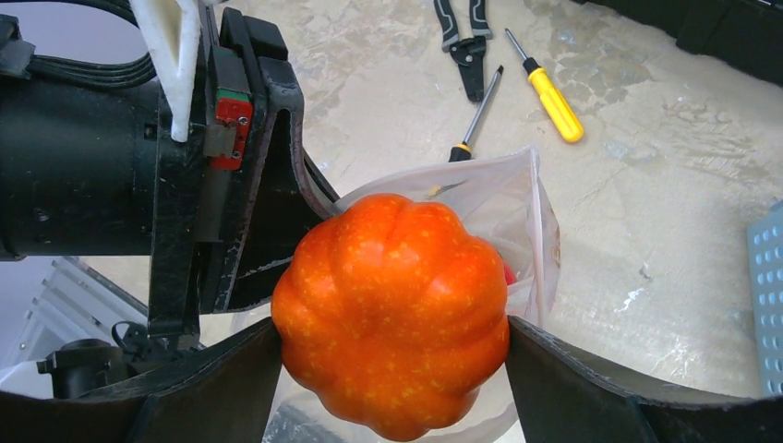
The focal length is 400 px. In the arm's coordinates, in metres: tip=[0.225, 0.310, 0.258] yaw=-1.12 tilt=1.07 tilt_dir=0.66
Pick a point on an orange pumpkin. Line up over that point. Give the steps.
Orange pumpkin: at (390, 295)
Where the gripper would land: (392, 325)
Gap right in the picture: about 0.015 m
Gap up in the picture: about 0.005 m
Picture right, in the arm's axes = (cos(yaw), sin(yaw)) = (cos(-1.12), sin(-1.12)) = (0.436, -0.900)
Picture up, in the arm's axes = (-sin(yaw), cos(yaw)) = (0.900, 0.436)
Move = gap right * picture right + gap up * picture up = 0.015 * (0.436, -0.900) + 0.005 * (0.900, 0.436) = (0.011, -0.011) m
Target = tip + move = (0.225, 0.310) + (0.011, -0.011) = (0.236, 0.299) m
Length of the move = sqrt(0.011^2 + (-0.011)^2) = 0.016 m
Already lined up (within 0.02 m)? 0.016 < 0.02, so yes
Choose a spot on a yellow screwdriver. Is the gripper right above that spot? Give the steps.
Yellow screwdriver: at (556, 105)
Where the gripper would land: (392, 325)
Gap right in the picture: about 0.083 m
Gap up in the picture: about 0.210 m
Picture right, in the arm's axes = (cos(yaw), sin(yaw)) = (cos(-1.12), sin(-1.12)) = (0.436, -0.900)
Picture up, in the arm's axes = (-sin(yaw), cos(yaw)) = (0.900, 0.436)
Move = gap right * picture right + gap up * picture up = 0.083 * (0.436, -0.900) + 0.210 * (0.900, 0.436) = (0.225, 0.017) m
Target = tip + move = (0.225, 0.310) + (0.225, 0.017) = (0.450, 0.327) m
Length of the move = sqrt(0.225^2 + 0.017^2) = 0.226 m
Lined up (within 0.02 m)? 0.226 >= 0.02, so no
